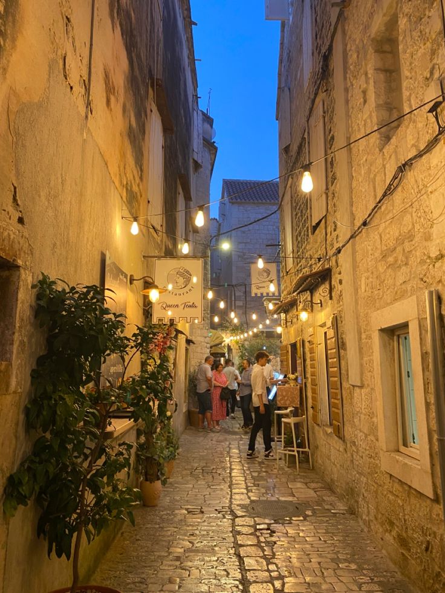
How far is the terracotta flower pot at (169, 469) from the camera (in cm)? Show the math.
Opposite edges: (170, 460), (169, 479)
Real size ~ 29.9 cm
Size in pixels = sqrt((170 - 169)**2 + (479 - 460)**2) = 19 px
Focal length ~ 470 px
Distance = focal length * real size / size in pixels = 470 * 29.9 / 19 = 739.6 cm
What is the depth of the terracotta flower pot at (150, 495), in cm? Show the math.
Opposite edges: (148, 481), (148, 507)
Real size ~ 32.6 cm
Size in pixels = 507 - 481 = 26 px
Distance = focal length * real size / size in pixels = 470 * 32.6 / 26 = 589.3 cm
